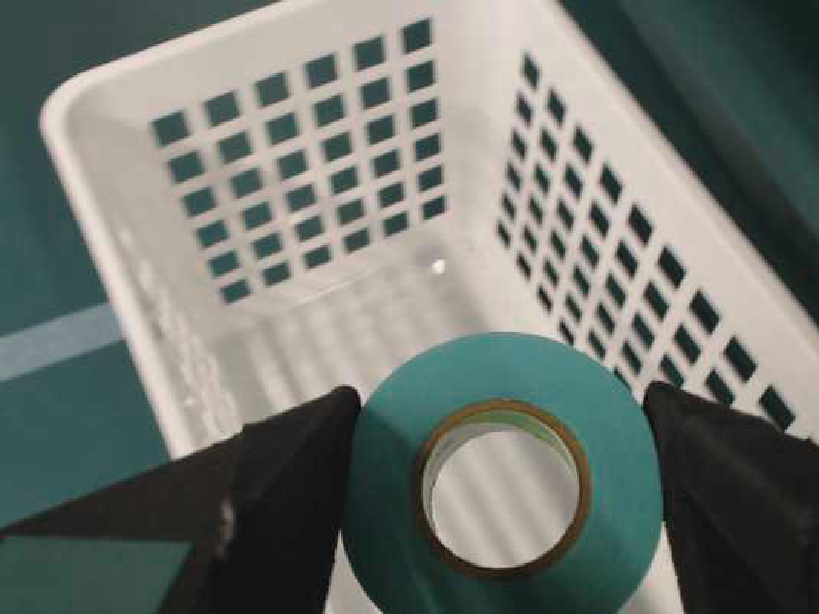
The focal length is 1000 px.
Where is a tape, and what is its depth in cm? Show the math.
Location: (470, 386)
Endpoints: (350, 478), (661, 517)
Apparent size = sqrt((661 - 350)**2 + (517 - 478)**2) = 313 px
Physical size ~ 4.4 cm
Distance from the camera = focal length * physical size / apparent size = 1000 * 4.4 / 313 = 14.1 cm
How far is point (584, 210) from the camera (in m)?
0.294
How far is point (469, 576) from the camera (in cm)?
13.8
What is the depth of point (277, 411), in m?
0.348
